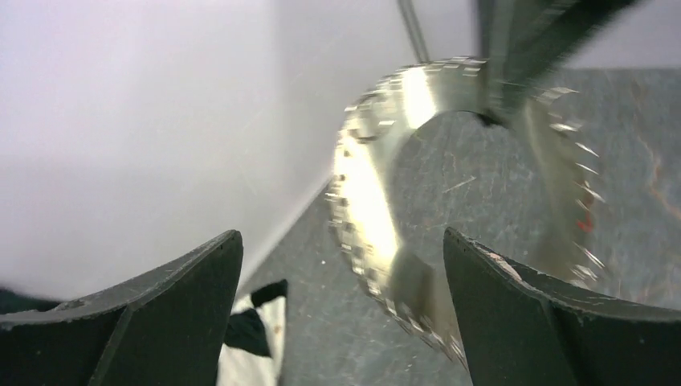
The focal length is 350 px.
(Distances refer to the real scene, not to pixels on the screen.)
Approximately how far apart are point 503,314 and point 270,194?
73.7 cm

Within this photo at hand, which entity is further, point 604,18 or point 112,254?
point 112,254

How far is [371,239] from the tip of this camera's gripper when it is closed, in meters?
0.02

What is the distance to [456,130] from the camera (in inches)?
30.84

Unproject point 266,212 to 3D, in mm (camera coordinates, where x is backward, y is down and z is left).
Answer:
(-798, 43, 184)

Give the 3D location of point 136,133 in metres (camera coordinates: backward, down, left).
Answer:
(-0.586, -0.103, 0.356)

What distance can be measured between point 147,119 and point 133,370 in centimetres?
62.1

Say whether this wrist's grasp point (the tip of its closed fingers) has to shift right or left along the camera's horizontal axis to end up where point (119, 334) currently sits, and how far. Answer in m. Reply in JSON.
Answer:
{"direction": "left", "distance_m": 0.043}

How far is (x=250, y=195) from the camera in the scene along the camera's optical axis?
0.76 metres

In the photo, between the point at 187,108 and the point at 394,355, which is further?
the point at 187,108

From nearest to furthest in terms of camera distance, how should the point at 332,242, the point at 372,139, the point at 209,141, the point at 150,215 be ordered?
the point at 372,139
the point at 150,215
the point at 209,141
the point at 332,242

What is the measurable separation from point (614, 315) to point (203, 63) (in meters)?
0.70

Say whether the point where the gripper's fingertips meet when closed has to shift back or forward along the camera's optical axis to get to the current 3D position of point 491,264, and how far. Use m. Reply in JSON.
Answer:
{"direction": "back", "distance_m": 0.048}

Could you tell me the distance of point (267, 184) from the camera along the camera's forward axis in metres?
0.78

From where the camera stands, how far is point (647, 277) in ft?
1.45

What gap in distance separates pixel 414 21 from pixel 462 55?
0.16 meters

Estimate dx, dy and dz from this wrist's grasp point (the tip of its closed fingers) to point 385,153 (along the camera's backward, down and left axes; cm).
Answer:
(-2.1, -3.8, -2.1)

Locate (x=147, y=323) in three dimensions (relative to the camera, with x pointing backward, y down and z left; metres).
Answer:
(-0.078, 0.029, 0.045)

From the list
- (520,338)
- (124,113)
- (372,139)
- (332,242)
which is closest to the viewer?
(520,338)

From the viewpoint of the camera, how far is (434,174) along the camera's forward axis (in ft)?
2.37

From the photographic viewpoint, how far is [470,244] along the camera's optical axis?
0.399 feet

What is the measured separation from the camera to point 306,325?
0.62 m

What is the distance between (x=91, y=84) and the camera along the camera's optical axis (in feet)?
1.74

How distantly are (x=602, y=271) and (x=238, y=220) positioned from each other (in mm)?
654

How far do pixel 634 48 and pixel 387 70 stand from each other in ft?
1.76

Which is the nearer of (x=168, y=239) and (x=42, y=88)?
(x=42, y=88)

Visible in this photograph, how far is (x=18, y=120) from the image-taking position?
0.48m
